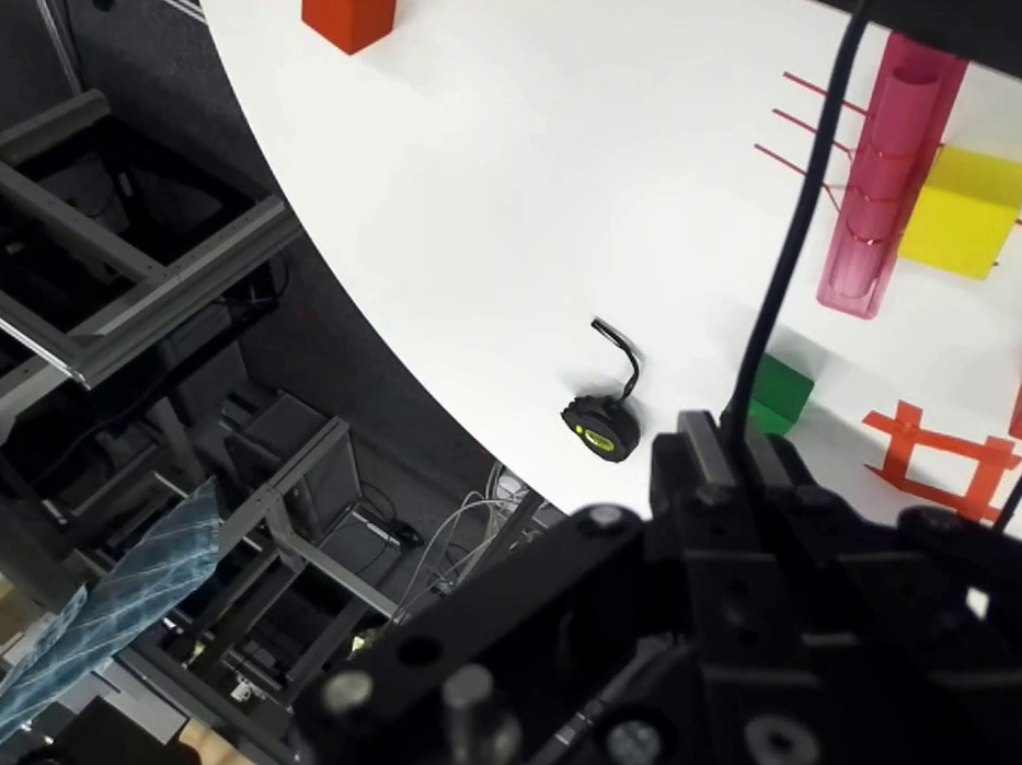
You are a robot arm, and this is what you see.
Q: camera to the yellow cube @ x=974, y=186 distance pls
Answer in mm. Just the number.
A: 444
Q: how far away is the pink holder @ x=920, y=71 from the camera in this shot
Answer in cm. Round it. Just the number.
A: 44
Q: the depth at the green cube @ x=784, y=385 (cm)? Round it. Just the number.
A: 66
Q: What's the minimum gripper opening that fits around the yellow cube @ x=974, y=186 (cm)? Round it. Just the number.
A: 5
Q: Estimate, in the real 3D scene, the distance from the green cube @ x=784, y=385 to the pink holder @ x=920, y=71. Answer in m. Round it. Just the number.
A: 0.28
